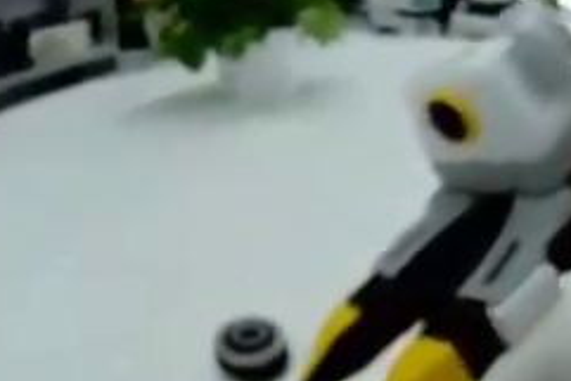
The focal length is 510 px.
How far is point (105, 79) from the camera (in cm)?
111.2
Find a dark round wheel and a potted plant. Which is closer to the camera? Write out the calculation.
Dark round wheel: pixel (249, 344), depth ≈ 27.9 cm
Potted plant: pixel (228, 3), depth ≈ 70.4 cm
Compare the depths: 27.9 < 70.4
Answer: dark round wheel
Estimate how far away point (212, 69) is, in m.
1.101
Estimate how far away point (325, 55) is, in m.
1.233
